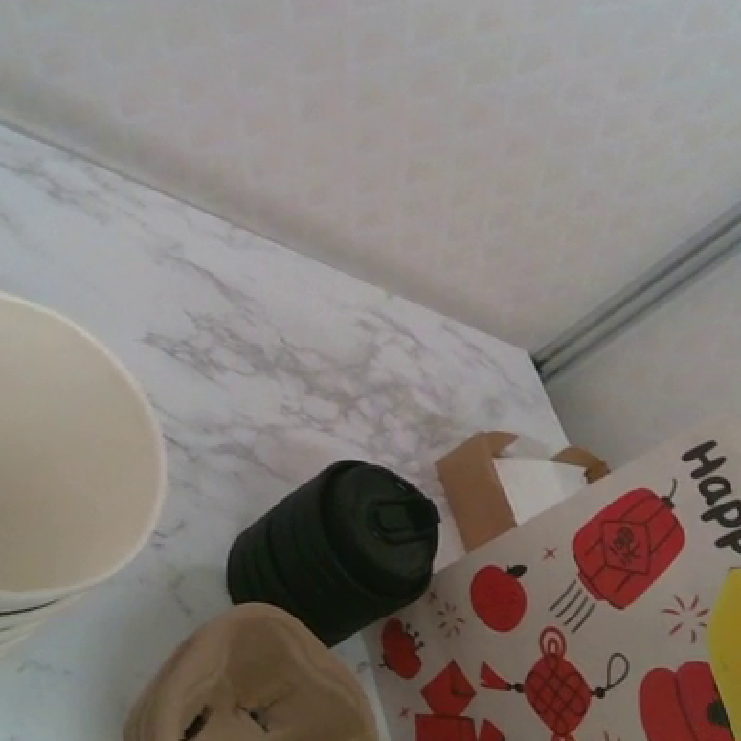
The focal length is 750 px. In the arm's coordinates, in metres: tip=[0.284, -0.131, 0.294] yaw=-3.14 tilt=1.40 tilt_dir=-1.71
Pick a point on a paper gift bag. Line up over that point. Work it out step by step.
Paper gift bag: pixel (546, 671)
Spot straight below the gripper: below the picture
Gap right in the picture ≈ 0.272 m
Gap up in the picture ≈ 0.136 m
Picture right, in the arm's axes = (cos(yaw), sin(yaw)) = (cos(-3.14), sin(-3.14)) = (-1.000, -0.002)
Picture up, in the arm's axes = (-sin(yaw), cos(yaw)) = (0.002, -1.000)
Move = gap right * picture right + gap up * picture up = 0.272 * (-1.000, -0.002) + 0.136 * (0.002, -1.000) = (-0.272, -0.137) m
New position = tip + move = (0.284, -0.131) + (-0.272, -0.137) = (0.012, -0.268) m
Distance to move = sqrt((-0.272)^2 + (-0.137)^2) = 0.305 m
Already lined up (within 0.02 m)? 0.305 >= 0.02, so no
